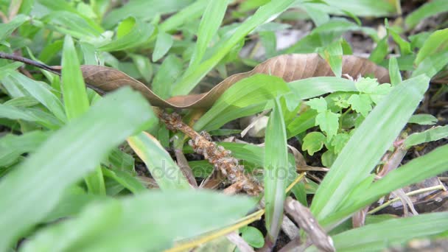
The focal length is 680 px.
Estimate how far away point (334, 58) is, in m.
0.328
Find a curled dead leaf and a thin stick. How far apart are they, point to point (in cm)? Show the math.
Curled dead leaf: at (205, 100), depth ~ 31.3 cm
Thin stick: at (214, 155), depth ~ 29.5 cm
Gap in the image plane ~ 2.5 cm
Depth gap = 31.3 - 29.5 = 1.8 cm
Straight-line distance = sqrt(gap in the image plane**2 + depth gap**2) = sqrt(2.5**2 + 1.8**2) = 3.1 cm
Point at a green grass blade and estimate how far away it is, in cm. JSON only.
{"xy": [77, 102], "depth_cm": 26.6}
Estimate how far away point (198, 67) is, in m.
0.322
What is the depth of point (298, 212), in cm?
25.6
